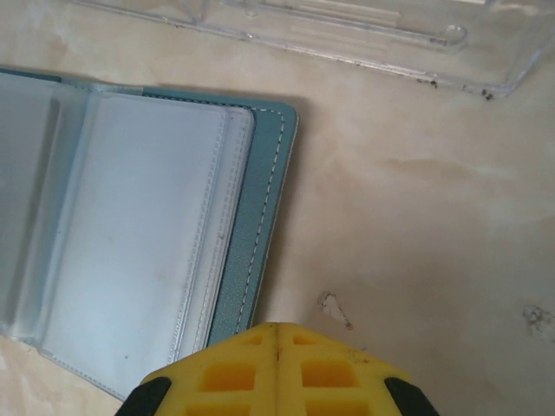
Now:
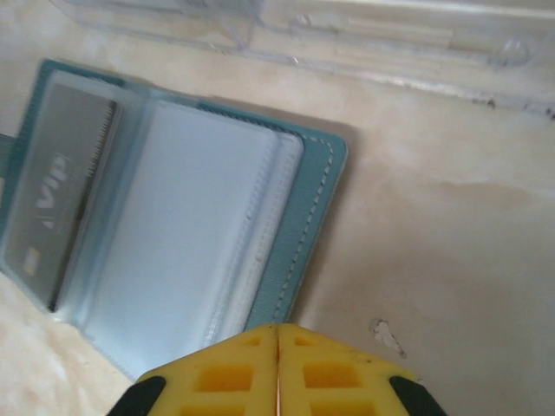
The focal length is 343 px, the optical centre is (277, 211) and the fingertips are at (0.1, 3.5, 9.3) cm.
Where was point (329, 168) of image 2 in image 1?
[282, 136]
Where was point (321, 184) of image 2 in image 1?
[276, 153]
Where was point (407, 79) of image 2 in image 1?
[357, 58]
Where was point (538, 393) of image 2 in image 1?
[471, 354]
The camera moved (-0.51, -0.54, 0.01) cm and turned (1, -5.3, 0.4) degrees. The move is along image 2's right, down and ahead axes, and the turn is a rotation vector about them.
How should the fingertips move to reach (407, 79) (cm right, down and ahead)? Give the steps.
In image 1: (357, 58)
Lens distortion: small
Corrected for the turn = (357, 58) rotated by (-1, 5.3, -0.4) degrees = (389, 61)
Disparity in x = 389 − 407 = -18 px
Pixels from centre = 389 − 277 = 112 px
Depth = (focal length × move right − pixels from centre × move ahead) / disparity = (343 × (-0.51) − 112 × 0.01) / (-18) = (-174.93 − 1.12) / (-18) = -176.05 / (-18) = 9.8 cm
Right of the camera = (x − centre x) × depth / focal length = (407 − 277) × 9.8 / 343 = 3.7 cm
Down from the camera = (y − centre y) × depth / focal length = (79 − 211) × 9.8 / 343 = -3.8 cm
From the fingertips = (right, down, depth) − fingertips = (3.7, -3.8, 9.8) − (0.1, 3.5, 9.3) = (3.6, -7.3, 0.5) cm
Is that point where the fingertips would close? no
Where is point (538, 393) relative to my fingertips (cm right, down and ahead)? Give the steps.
In image 1: (471, 354)
Lens distortion: small
Corrected for the turn = (471, 354) rotated by (-1, 5.3, -0.4) degrees = (518, 368)
Disparity in y = 368 − 393 = -25 px
Pixels from centre = 368 − 211 = 157 px
Depth = (focal length × move down − pixels from centre × move ahead) / disparity = (343 × (-0.54) − 157 × 0.01) / (-25) = (-185.22 − 1.57) / (-25) = -186.79 / (-25) = 7.5 cm
Right of the camera = (x − centre x) × depth / focal length = (538 − 277) × 7.5 / 343 = 5.7 cm
Down from the camera = (y − centre y) × depth / focal length = (393 − 211) × 7.5 / 343 = 4.0 cm
From the fingertips = (right, down, depth) − fingertips = (5.7, 4.0, 7.5) − (0.1, 3.5, 9.3) = (5.6, 0.5, -1.8) cm
Is that point where the fingertips would close? no
